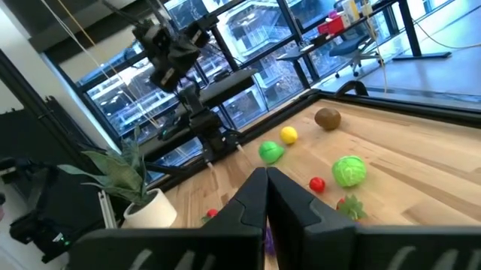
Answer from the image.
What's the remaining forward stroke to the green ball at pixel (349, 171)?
225mm

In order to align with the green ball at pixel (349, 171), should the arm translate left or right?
right

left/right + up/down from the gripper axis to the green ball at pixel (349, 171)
143mm right and 120mm down

